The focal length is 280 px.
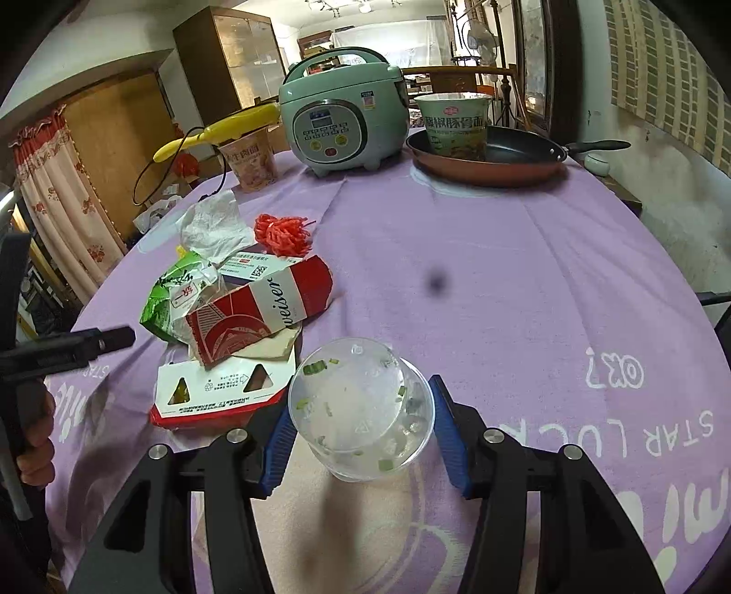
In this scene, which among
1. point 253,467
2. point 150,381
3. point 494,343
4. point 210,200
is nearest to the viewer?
point 253,467

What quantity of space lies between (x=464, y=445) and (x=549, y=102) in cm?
169.4

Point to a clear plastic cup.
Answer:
(361, 406)

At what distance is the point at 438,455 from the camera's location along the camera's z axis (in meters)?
0.13

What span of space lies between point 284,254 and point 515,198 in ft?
0.88

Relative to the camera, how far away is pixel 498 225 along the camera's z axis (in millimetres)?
252

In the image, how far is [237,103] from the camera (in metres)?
1.58

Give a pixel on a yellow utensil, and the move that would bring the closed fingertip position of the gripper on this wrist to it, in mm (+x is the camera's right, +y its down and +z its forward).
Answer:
(219, 129), offset (-258, -352, 234)

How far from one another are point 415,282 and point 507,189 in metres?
0.21

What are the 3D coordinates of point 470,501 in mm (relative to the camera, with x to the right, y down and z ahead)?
(51, 94, 109)

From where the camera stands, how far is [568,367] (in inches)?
5.60

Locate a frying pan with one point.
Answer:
(489,160)

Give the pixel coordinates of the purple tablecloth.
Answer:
[525, 283]

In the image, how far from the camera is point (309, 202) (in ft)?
1.20

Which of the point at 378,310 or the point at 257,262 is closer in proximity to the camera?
the point at 378,310

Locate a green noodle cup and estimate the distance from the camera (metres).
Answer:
(454, 125), 0.293 metres

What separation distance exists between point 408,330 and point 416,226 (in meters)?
0.13

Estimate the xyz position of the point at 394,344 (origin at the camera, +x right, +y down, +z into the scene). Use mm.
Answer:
(18, 22, 184)

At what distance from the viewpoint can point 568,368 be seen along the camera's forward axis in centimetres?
14.2

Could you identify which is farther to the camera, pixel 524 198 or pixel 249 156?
pixel 249 156

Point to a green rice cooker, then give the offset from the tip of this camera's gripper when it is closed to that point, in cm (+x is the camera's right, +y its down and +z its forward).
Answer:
(342, 119), offset (-3.5, -30.5, 19.7)

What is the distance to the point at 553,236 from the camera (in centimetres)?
22.5

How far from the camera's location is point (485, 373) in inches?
6.15
